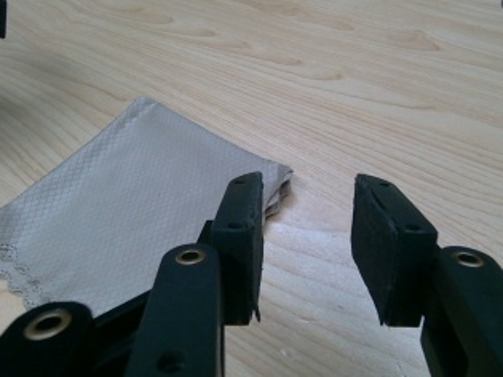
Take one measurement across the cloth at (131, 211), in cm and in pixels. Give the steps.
Actual span ≈ 12.7 cm
Endpoints: (22, 295), (224, 141)
Span in pixels = √((224 − 22)² + (295 − 141)²) = 254 px
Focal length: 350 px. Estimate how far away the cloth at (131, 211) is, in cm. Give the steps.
Distance from the camera = focal length × actual span ÷ span in pixels = 350 × 12.7 ÷ 254 = 17.5 cm
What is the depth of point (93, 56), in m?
0.282
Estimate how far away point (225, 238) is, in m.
0.075
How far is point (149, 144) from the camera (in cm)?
21.4
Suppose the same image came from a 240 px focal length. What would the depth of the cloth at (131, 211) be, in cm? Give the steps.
Distance from the camera = focal length × actual span ÷ span in pixels = 240 × 12.7 ÷ 254 = 12.0 cm
